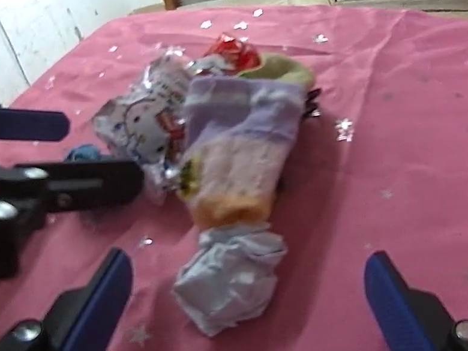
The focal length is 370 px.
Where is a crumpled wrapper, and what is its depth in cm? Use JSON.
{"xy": [230, 283], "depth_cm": 12.1}
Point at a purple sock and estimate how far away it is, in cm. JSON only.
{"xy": [238, 152], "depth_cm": 14.5}
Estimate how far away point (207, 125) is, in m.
0.162
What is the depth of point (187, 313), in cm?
12.7
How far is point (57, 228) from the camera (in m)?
0.183
